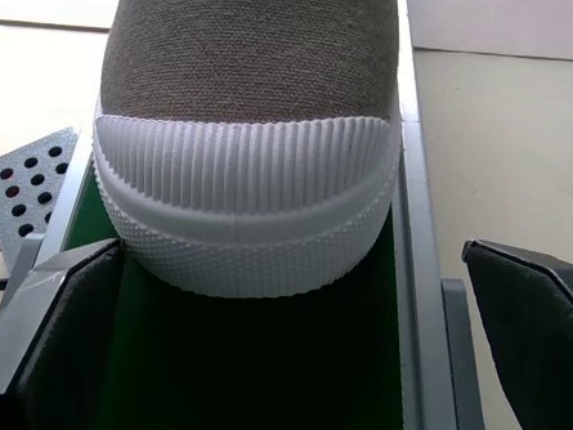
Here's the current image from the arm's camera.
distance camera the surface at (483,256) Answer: 101 mm.
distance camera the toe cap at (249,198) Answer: 78 mm.
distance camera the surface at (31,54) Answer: 247 mm.
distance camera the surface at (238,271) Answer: 87 mm.
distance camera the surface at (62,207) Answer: 134 mm.
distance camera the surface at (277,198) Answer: 79 mm.
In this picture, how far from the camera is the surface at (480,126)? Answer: 198 mm.
